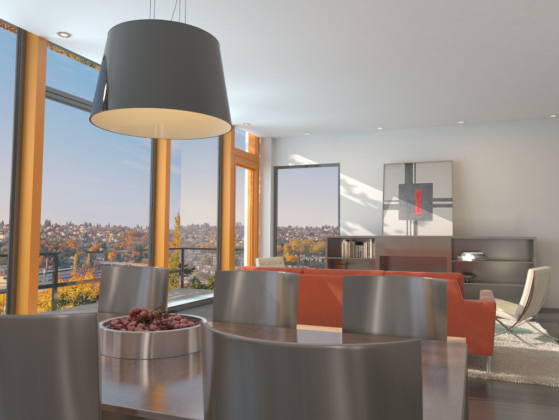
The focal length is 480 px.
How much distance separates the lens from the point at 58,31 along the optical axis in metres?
4.77

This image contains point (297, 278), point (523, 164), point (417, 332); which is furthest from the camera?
point (523, 164)

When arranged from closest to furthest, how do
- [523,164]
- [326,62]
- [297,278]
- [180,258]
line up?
[297,278]
[326,62]
[180,258]
[523,164]

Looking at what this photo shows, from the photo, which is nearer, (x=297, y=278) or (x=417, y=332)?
(x=417, y=332)

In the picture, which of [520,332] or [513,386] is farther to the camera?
[520,332]

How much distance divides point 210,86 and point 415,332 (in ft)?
4.70

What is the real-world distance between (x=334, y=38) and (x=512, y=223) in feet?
17.0

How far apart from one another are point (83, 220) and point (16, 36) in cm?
206

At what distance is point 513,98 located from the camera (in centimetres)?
695

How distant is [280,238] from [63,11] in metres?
6.34

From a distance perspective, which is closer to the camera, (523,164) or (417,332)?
(417,332)

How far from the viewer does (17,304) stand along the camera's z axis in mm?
4774

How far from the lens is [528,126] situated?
824cm

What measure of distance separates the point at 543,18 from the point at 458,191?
14.7ft

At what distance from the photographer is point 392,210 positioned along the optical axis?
28.6ft

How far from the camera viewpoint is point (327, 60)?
551 cm

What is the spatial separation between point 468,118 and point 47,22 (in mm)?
6473

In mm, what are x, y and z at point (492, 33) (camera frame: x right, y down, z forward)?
(2087, -1687, 4752)

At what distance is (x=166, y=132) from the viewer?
7.40ft

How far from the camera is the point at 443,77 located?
6.09 meters

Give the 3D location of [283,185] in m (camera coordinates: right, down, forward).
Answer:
(0.08, -0.41, 9.93)

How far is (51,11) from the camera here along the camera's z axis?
435 centimetres

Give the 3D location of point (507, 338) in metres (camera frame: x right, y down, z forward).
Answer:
(2.53, 1.46, 5.35)
